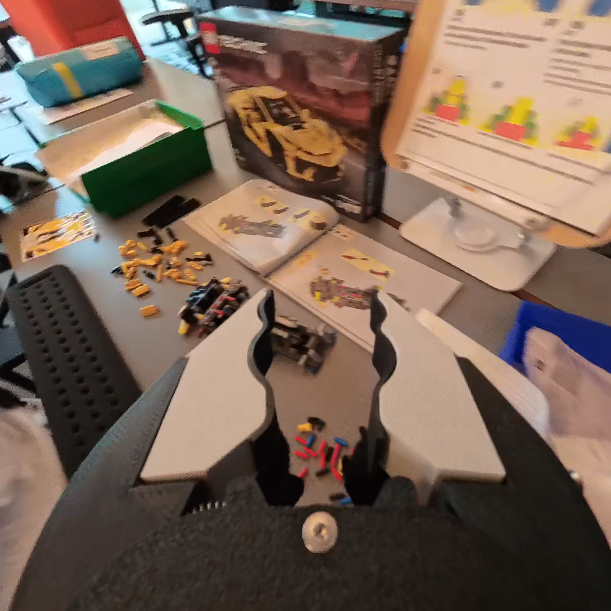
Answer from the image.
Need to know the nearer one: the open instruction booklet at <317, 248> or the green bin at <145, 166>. open instruction booklet
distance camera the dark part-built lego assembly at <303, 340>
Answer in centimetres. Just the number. 41.5
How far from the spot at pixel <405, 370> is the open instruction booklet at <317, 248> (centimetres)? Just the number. 48.4
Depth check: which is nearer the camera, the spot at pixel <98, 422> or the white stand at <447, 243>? spot at pixel <98, 422>
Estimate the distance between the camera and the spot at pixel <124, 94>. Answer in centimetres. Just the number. 116.9
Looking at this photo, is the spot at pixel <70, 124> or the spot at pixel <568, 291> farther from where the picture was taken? spot at pixel <70, 124>
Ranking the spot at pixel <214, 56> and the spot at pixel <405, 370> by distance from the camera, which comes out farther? spot at pixel <214, 56>
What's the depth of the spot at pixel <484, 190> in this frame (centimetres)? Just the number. 38.9
